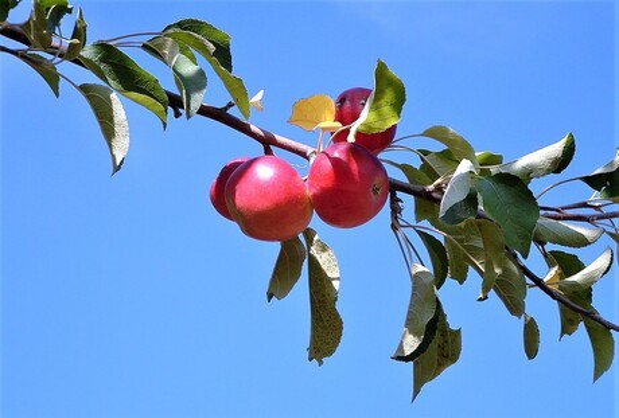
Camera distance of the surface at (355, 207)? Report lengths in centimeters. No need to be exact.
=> around 87 centimeters
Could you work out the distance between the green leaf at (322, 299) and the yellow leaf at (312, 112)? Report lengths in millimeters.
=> around 134 millimeters
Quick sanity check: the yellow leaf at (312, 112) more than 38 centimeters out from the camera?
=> yes
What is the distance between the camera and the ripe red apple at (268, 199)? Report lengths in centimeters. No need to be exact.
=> around 86 centimeters
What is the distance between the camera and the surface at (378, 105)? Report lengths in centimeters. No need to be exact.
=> around 87 centimeters
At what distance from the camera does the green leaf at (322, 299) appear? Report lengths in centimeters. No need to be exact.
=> around 96 centimeters
